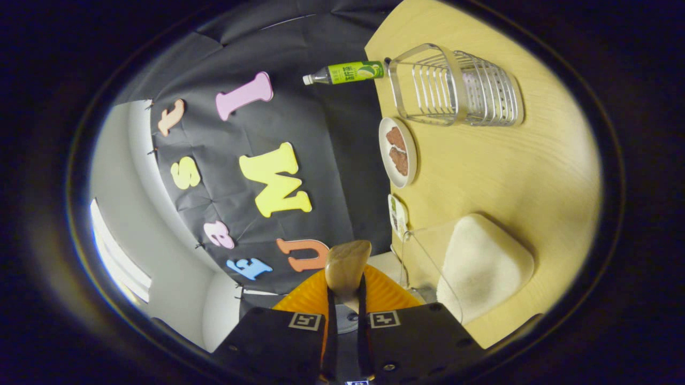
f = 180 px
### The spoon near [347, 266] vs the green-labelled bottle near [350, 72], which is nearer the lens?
spoon

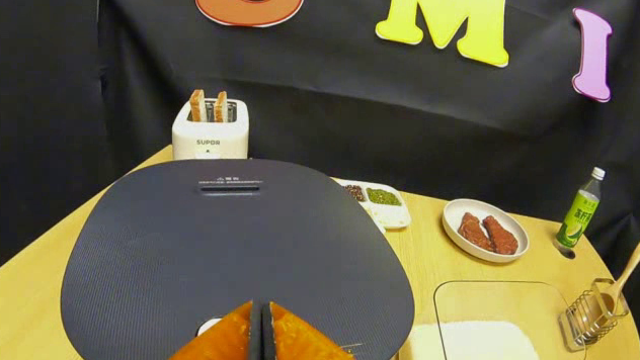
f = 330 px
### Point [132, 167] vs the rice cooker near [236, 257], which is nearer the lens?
rice cooker near [236, 257]

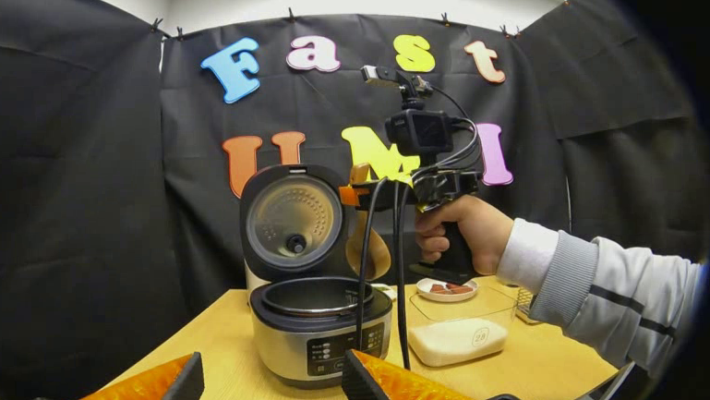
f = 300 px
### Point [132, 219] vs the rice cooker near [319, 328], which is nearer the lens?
rice cooker near [319, 328]

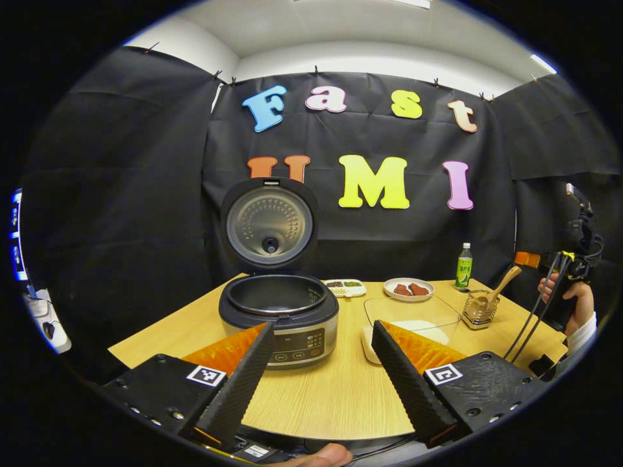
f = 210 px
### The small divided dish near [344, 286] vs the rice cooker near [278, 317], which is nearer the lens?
rice cooker

